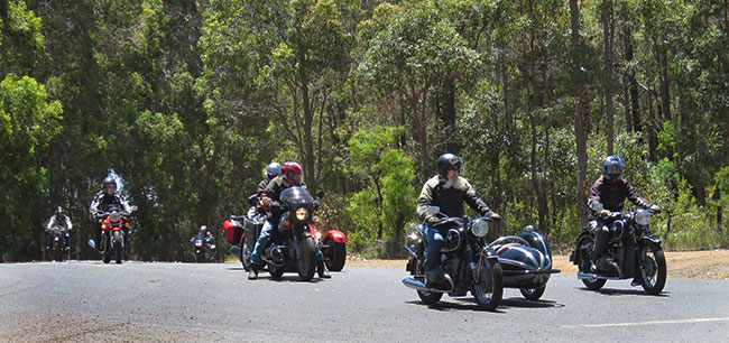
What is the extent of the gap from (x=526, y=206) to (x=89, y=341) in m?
37.3

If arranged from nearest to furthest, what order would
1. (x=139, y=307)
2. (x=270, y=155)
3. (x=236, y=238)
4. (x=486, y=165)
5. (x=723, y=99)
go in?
1. (x=139, y=307)
2. (x=236, y=238)
3. (x=723, y=99)
4. (x=486, y=165)
5. (x=270, y=155)

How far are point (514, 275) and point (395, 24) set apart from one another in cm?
2648

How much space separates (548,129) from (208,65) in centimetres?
1635

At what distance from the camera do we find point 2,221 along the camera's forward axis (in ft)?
123

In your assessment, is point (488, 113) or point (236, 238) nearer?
point (236, 238)

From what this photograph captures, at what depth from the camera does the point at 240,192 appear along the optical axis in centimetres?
5500

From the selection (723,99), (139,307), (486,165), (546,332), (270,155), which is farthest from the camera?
(270,155)

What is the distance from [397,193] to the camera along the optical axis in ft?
123

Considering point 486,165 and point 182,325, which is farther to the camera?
point 486,165

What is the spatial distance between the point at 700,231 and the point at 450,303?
2141 cm

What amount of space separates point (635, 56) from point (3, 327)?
4336 cm

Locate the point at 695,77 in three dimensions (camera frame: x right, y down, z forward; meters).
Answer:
(12.52, -3.54, 36.25)

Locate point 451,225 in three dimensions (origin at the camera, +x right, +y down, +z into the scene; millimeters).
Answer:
(1042, 652, 11500)

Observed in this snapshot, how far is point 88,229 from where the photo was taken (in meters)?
44.0

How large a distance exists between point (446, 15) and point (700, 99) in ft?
34.0

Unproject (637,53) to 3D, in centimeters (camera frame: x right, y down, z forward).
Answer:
(1407, -609, 4941)

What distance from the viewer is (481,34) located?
41.0m

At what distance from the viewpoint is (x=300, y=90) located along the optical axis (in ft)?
163

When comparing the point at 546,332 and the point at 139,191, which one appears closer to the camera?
the point at 546,332

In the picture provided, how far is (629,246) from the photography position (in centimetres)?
1368

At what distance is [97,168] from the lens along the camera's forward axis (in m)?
39.7

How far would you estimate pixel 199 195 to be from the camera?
4884 cm
